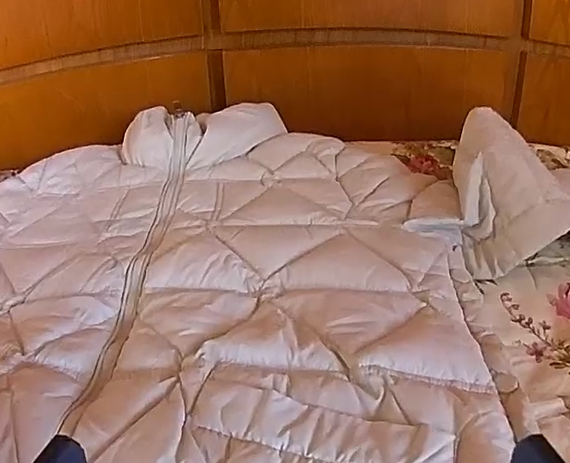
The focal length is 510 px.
Question: Need depth of pixel column 80, row 356 from the camera.
Answer: 291 millimetres

Question: Could you estimate how far pixel column 104, row 192 is from the camera?
Answer: 489 millimetres

Question: How far away from the viewer does pixel column 228, row 212 sit?
Answer: 437 millimetres

Question: What depth does the camera see pixel column 477, row 118 at?
Answer: 430 millimetres

Question: Depth-wise, which is further back, pixel column 26, row 332 or pixel column 547, row 138?
Answer: pixel column 547, row 138

Question: Estimate depth: pixel column 542, row 195.
Answer: 361 millimetres

